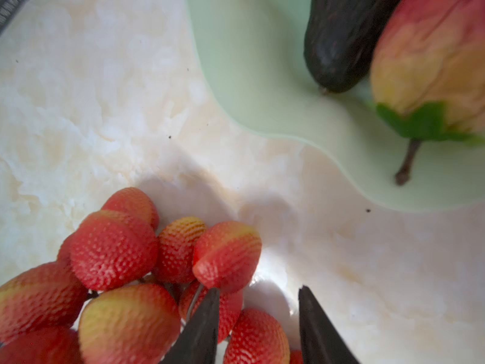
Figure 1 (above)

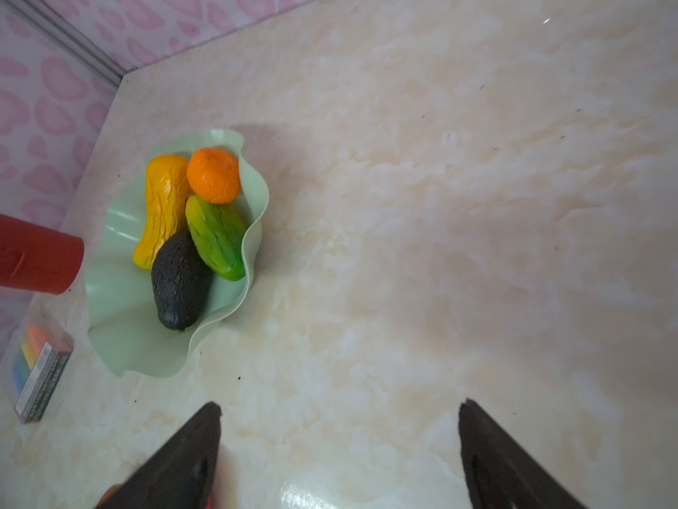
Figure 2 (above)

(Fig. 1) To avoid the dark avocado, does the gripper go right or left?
left
